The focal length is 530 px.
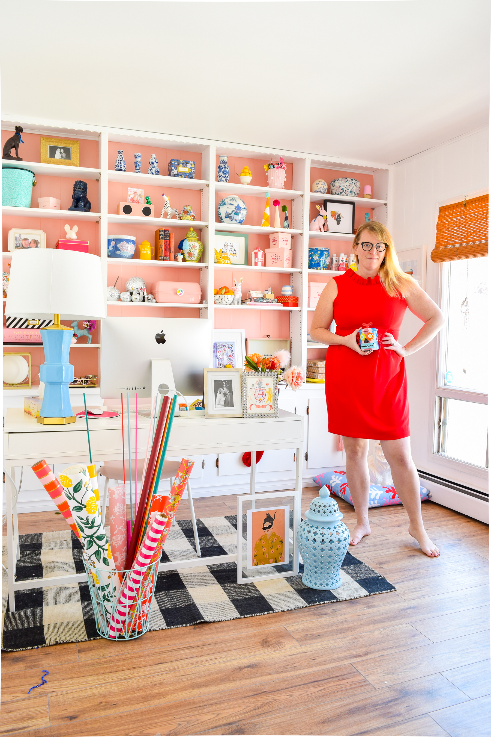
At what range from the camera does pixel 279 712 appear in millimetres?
1570

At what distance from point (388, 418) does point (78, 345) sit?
2.05m

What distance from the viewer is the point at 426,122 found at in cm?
334

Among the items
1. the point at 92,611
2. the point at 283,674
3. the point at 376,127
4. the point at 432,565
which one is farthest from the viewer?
the point at 376,127

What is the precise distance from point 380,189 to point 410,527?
9.06 ft

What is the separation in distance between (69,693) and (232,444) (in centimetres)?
106

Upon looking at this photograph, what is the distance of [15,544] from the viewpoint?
7.74 ft

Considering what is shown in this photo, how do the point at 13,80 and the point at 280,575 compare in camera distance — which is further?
the point at 13,80

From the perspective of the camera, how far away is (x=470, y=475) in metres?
3.41

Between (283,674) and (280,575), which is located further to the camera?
(280,575)

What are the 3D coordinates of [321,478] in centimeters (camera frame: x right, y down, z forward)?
(55, 80, 388)

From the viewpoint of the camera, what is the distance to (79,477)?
72.9 inches

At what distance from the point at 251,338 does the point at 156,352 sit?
74.5 inches

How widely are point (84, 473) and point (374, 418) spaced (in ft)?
4.93

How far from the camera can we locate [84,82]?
291 centimetres

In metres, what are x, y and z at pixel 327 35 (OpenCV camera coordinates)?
(0.36, -1.48, 2.38)

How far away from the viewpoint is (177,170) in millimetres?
3771

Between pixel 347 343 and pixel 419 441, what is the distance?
5.14ft

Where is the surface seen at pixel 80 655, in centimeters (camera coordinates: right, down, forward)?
(-57, 99, 184)

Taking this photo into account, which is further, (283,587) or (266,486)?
(266,486)

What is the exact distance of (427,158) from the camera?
12.5 ft

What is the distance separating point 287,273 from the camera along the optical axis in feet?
14.0

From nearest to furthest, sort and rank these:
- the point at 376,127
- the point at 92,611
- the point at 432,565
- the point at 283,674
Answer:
the point at 283,674 → the point at 92,611 → the point at 432,565 → the point at 376,127
